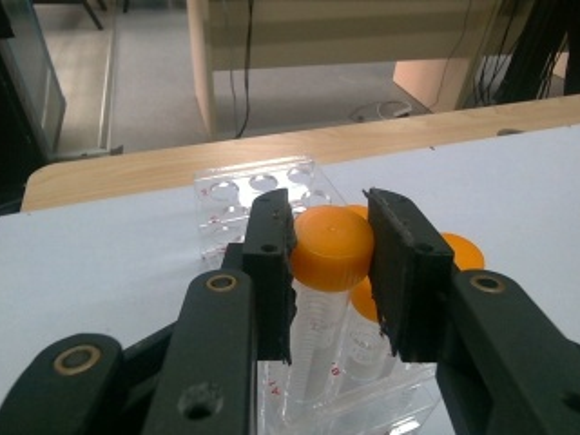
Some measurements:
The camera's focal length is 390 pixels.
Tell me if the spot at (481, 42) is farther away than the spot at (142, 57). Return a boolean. false
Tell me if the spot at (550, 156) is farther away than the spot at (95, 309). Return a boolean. true
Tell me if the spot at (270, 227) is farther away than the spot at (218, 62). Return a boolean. false
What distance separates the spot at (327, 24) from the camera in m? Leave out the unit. 1.43
